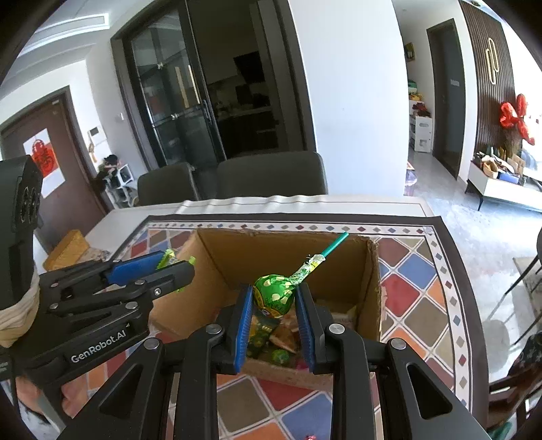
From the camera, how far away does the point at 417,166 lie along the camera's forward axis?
2.200m

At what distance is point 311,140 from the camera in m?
1.186

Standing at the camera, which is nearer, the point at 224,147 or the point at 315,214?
the point at 315,214

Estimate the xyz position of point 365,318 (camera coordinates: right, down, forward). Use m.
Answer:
(0.099, 0.092, 0.198)

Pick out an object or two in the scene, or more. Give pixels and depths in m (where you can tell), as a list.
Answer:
- open cardboard box (346, 264): 0.240 m
- green wrapped lollipop (274, 294): 0.108 m
- yellow packet (68, 247)

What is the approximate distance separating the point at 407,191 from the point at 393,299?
1647 millimetres

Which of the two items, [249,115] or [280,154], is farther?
[249,115]

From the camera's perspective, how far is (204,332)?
7.3 centimetres

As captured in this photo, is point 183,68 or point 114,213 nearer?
point 114,213

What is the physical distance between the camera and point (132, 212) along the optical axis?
0.806m

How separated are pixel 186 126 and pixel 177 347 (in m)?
1.809

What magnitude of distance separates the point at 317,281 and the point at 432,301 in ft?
0.707

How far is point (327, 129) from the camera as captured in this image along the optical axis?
1.109 meters

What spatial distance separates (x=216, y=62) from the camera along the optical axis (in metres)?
2.509

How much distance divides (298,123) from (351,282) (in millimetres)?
1315

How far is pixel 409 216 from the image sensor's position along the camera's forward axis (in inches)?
17.35

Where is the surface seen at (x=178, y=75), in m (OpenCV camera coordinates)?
(-0.745, -1.231, 1.151)

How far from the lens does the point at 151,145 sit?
1.599 meters
